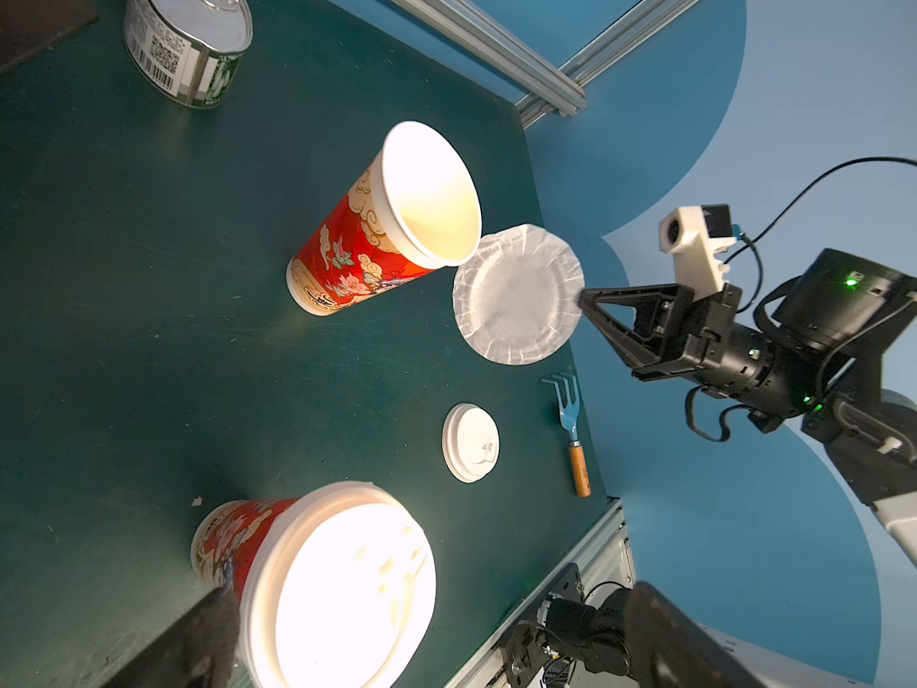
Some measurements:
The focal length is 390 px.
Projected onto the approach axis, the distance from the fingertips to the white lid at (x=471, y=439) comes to 0.32 m.
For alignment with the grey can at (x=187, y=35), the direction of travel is left.
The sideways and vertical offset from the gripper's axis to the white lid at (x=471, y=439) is 0.05 m right and 0.20 m down.
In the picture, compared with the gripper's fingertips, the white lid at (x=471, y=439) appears higher.
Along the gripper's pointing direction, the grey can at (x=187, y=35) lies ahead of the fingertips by 0.27 m.
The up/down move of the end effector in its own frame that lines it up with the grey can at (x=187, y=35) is 0.16 m up.
